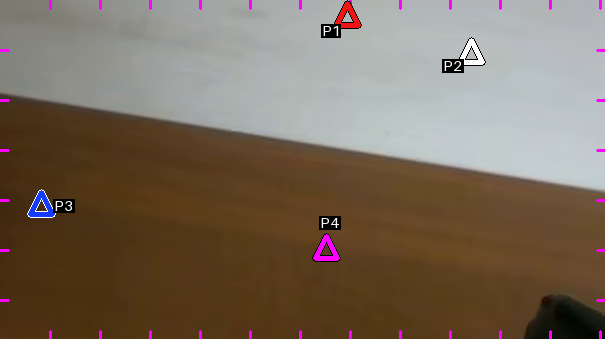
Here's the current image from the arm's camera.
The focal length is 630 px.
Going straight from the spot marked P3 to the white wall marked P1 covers 377 mm.
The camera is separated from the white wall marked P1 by 648 mm.
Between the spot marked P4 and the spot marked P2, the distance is 256 mm.
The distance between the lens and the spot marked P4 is 669 mm.
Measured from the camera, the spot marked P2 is 674 mm away.
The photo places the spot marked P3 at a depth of 641 mm.
